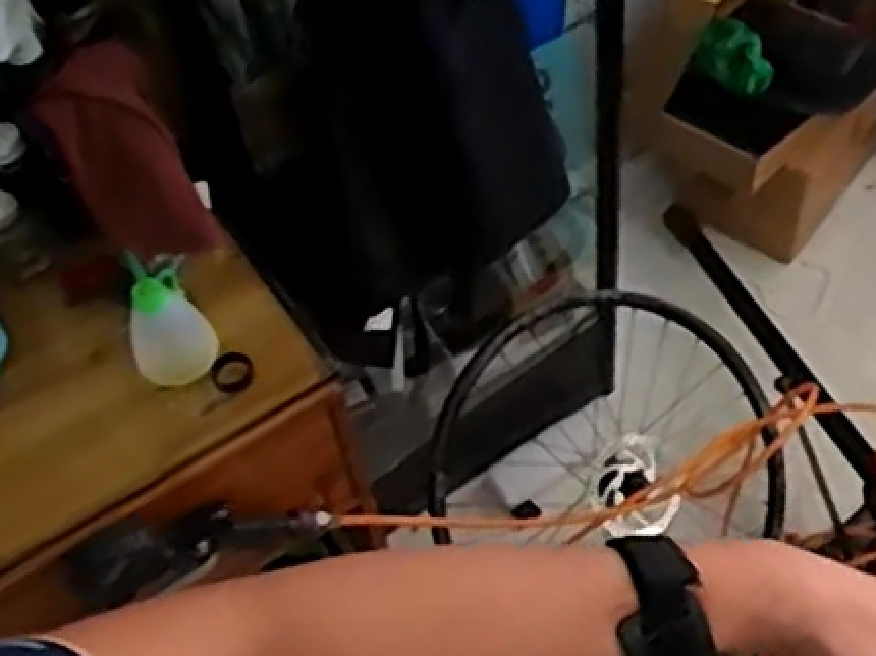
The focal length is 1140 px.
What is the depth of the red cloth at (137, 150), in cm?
92.4
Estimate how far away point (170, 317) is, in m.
0.943
